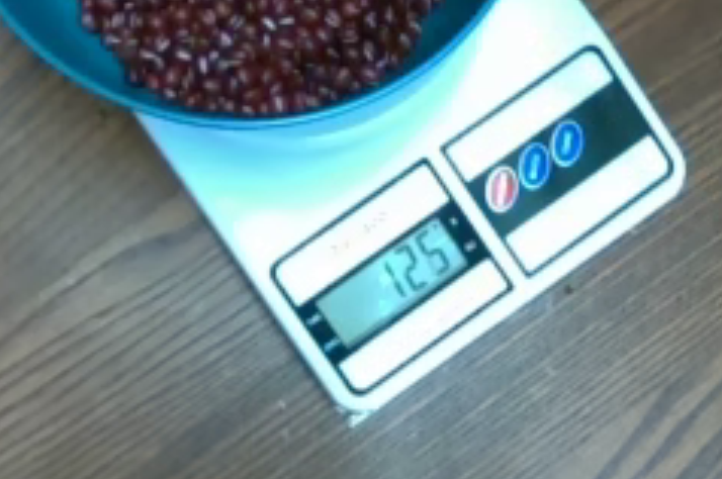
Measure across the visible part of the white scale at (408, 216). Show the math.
Actual span ≈ 15.3 cm
Opposite edges: (247, 272), (600, 31)
Span in pixels = sqrt((600 - 247)^2 + (272 - 31)^2) = 427 px
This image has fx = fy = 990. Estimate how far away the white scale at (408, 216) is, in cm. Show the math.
Distance = focal length * actual span / span in pixels = 990 * 15.3 / 427 = 35.5 cm
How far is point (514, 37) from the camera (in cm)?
35.0
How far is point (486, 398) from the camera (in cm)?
36.1
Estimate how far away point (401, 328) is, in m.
0.345
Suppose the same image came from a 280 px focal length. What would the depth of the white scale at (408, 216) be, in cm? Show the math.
Distance = focal length * actual span / span in pixels = 280 * 15.3 / 427 = 10.0 cm
